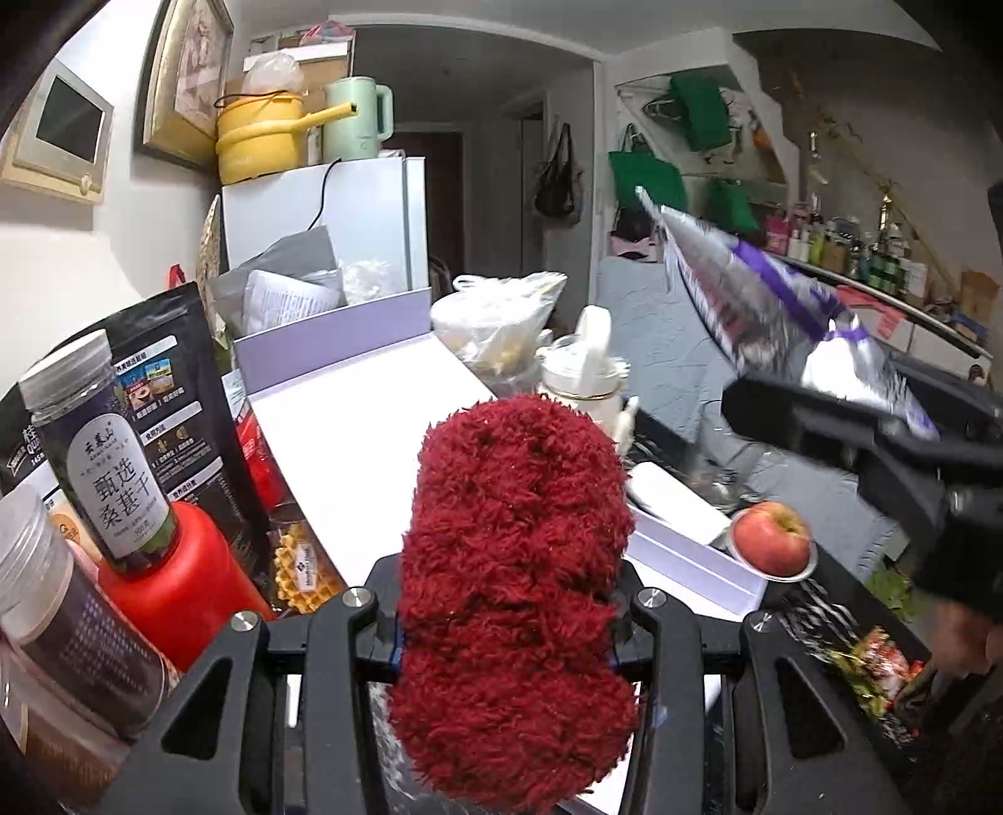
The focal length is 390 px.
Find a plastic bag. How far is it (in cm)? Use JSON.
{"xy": [494, 319], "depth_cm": 43.2}
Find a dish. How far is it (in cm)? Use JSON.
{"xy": [771, 573], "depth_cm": 24.2}
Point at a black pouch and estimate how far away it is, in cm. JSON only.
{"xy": [175, 388], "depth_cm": 20.6}
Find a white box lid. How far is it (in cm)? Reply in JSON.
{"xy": [351, 427], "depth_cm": 32.3}
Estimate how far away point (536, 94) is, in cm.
188.3
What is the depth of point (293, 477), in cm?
27.4
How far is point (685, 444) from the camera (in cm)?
50.9
